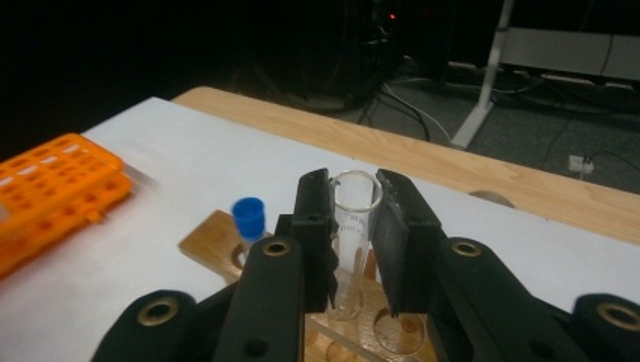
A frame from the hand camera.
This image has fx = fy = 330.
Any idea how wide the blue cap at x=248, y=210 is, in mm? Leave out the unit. 14
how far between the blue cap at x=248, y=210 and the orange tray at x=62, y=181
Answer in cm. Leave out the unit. 27.5
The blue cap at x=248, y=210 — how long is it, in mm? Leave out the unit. 22
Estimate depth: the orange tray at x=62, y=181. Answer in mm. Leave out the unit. 327
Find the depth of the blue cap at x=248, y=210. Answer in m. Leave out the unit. 0.165
